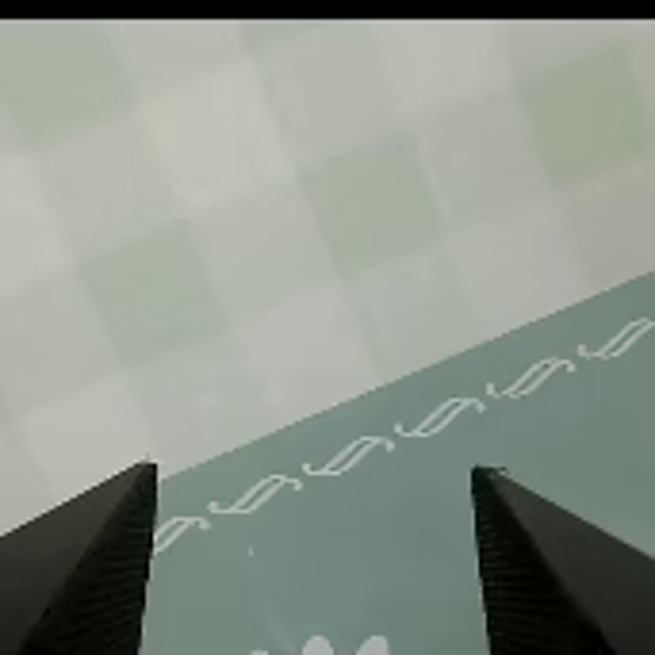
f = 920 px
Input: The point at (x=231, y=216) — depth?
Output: Close to 303 millimetres.
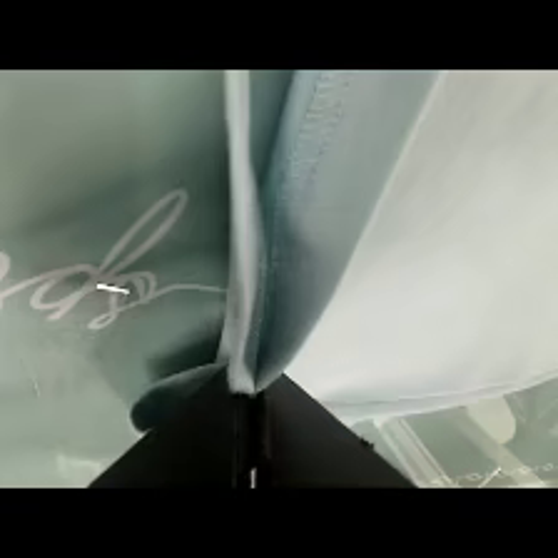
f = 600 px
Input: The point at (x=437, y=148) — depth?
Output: Close to 164 millimetres.
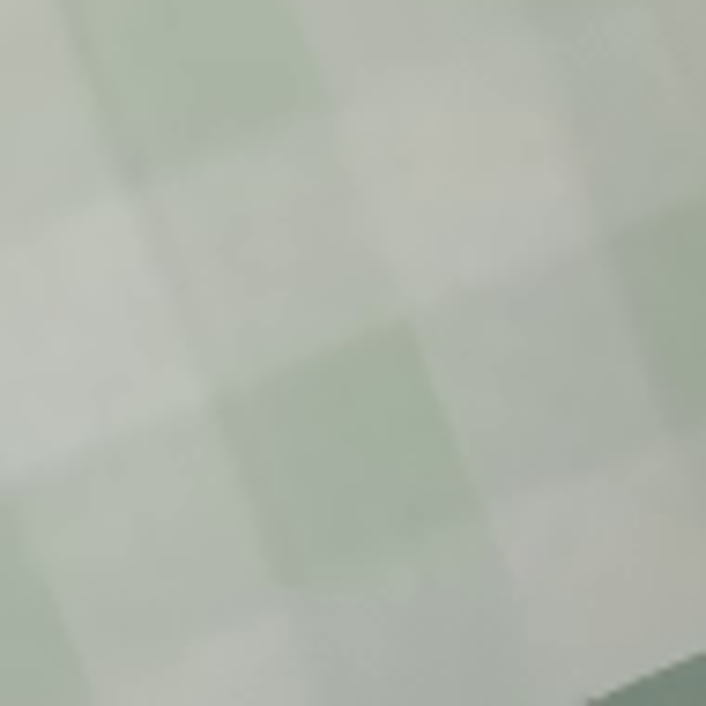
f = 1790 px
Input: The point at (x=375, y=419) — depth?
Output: Close to 328 millimetres.
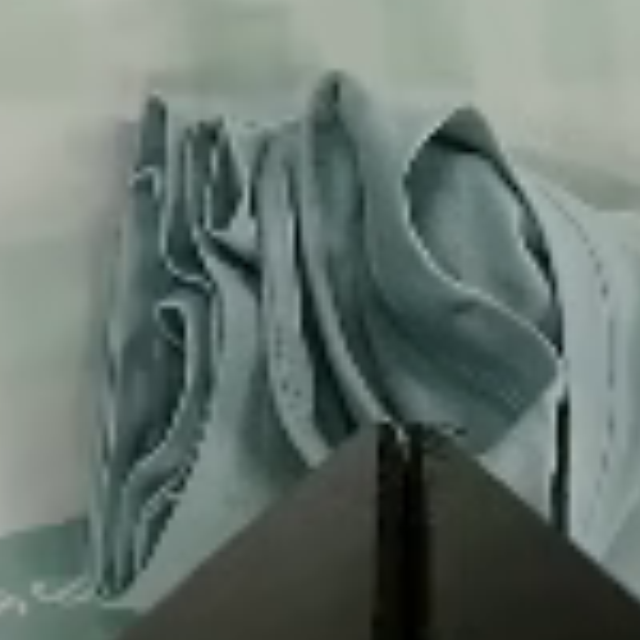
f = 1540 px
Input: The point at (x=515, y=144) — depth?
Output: Close to 542 millimetres.
